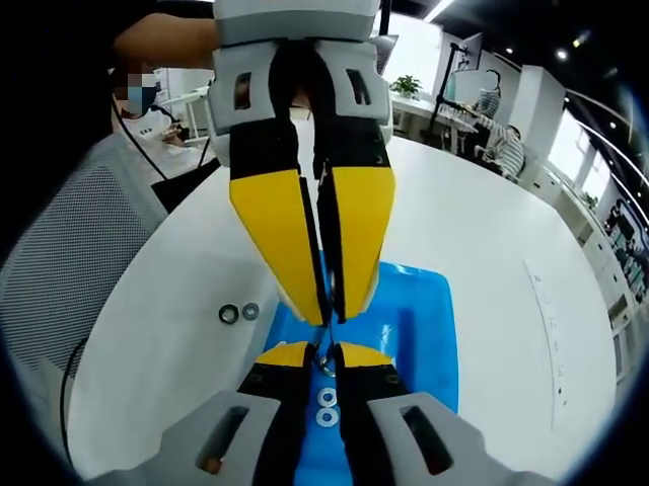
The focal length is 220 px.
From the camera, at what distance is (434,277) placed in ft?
0.50

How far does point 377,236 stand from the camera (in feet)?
0.20

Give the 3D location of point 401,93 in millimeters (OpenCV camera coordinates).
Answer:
(1006, -2076, 2205)

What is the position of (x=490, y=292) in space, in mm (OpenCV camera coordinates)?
(208, 56, 209)

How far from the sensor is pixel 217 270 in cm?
19.7

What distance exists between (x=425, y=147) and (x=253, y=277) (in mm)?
616

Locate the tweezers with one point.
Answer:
(331, 331)

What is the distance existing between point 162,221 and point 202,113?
371.7 cm

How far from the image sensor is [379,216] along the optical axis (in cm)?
6.2

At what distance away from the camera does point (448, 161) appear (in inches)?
19.76

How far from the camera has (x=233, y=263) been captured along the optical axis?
8.11 inches

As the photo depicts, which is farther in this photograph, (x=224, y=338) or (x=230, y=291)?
(x=230, y=291)

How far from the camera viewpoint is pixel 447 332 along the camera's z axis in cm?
12.5

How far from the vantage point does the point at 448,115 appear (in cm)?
150.1

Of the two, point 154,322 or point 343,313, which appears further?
point 154,322

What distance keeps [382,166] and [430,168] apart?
464 millimetres

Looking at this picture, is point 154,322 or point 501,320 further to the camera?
point 501,320

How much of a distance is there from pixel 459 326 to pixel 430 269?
75mm
